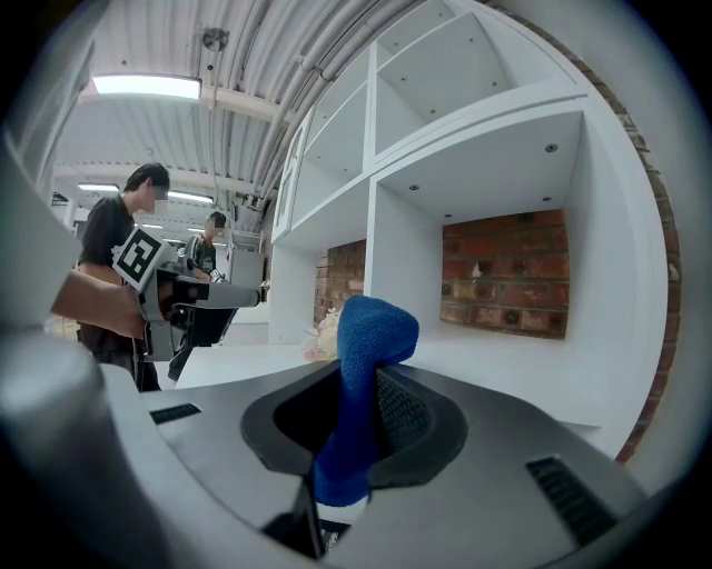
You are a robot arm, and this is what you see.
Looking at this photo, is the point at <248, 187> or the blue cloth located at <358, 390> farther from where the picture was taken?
the point at <248, 187>
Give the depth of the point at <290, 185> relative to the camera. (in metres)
0.577 metres
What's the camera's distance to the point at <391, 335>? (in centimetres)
10.1 centimetres
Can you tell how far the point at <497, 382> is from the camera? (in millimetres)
113 millimetres
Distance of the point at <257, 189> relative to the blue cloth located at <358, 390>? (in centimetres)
326.5 centimetres
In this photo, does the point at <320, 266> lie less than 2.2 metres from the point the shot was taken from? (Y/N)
Y
